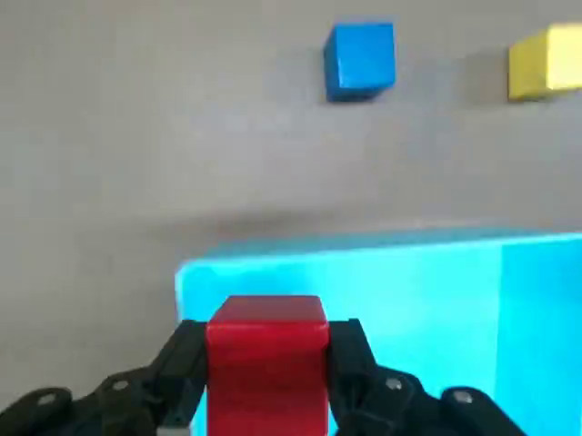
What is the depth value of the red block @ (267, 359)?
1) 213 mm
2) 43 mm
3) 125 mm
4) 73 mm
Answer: 3
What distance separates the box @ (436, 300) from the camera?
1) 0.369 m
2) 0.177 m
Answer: 1
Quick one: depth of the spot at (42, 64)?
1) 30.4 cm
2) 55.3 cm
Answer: 1
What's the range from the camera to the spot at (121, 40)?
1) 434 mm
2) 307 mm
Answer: 2
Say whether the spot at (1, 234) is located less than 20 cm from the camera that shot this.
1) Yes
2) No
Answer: 2
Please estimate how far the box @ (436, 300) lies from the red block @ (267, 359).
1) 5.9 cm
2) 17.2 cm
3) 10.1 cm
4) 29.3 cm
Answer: 4
